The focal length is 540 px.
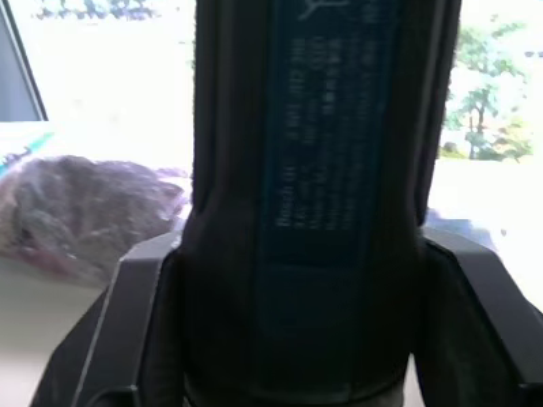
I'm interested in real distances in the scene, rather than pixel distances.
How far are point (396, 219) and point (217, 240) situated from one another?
0.024 m

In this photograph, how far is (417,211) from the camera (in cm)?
7.3

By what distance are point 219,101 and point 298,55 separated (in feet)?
0.038

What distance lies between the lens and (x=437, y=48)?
0.066 m

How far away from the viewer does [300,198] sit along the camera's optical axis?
6.7 centimetres

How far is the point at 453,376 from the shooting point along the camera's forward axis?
7.1 cm

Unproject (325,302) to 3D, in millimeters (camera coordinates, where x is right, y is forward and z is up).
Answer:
(7, 71, -13)

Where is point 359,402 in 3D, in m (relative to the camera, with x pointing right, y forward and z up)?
(0.013, 0.078, -0.029)

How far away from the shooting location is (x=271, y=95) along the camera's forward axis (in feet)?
0.210

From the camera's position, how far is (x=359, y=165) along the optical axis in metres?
0.066

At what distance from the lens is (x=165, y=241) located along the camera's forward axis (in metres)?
0.086

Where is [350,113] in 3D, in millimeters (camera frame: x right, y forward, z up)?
(9, 65, 11)

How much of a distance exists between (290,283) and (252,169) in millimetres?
16

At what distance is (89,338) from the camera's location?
63 millimetres

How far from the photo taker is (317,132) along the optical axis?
2.55 inches

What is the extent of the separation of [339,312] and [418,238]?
1.5 cm

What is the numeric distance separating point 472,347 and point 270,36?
4.5 cm

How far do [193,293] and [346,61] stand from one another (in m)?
0.038
